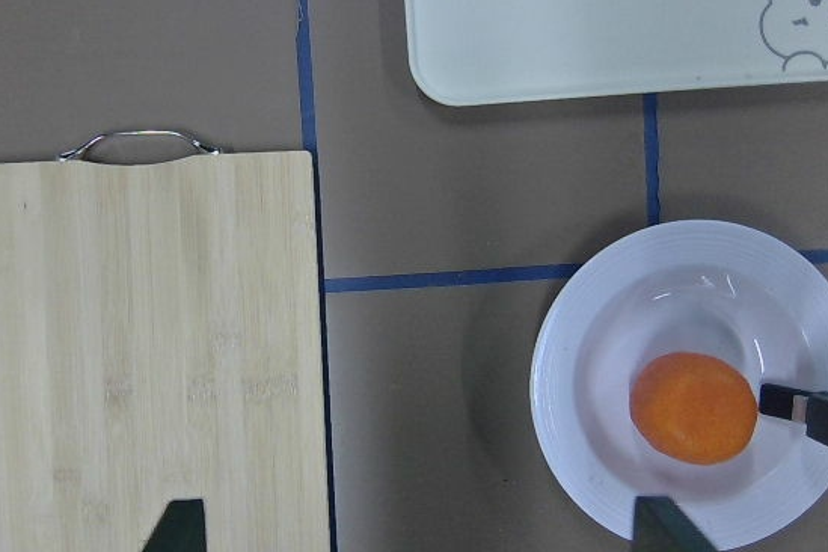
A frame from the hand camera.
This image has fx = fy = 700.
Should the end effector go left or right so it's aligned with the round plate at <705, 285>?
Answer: right
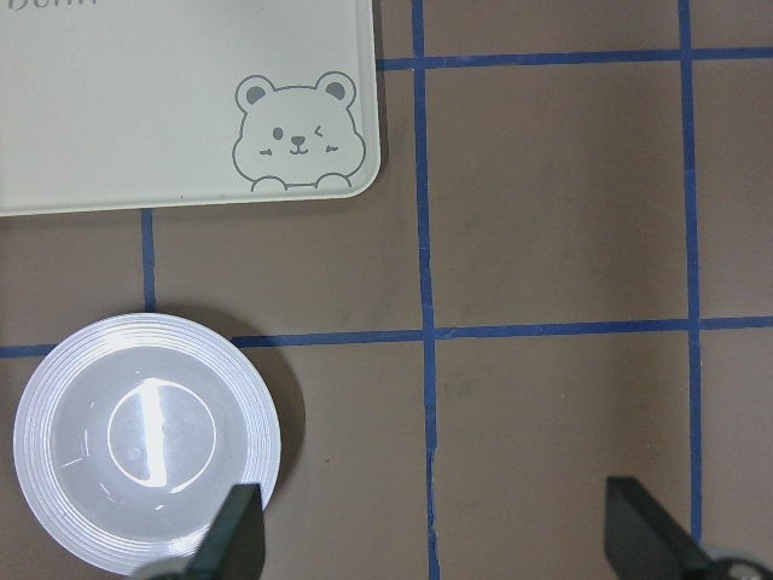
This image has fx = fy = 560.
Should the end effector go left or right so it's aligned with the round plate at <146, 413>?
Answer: left
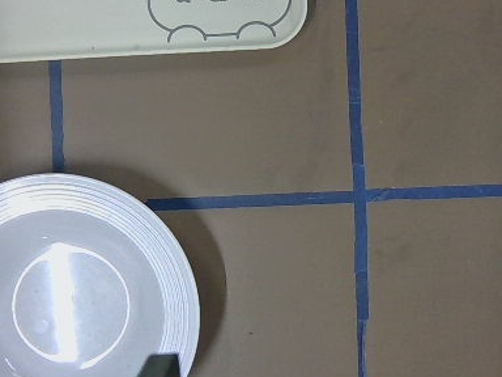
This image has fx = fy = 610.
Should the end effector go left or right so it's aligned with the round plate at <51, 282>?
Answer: left
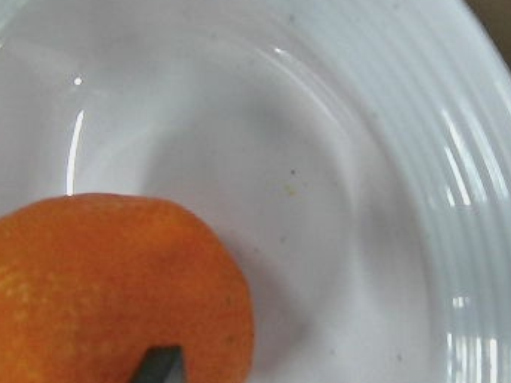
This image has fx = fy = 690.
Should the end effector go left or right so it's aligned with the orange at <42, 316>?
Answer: left
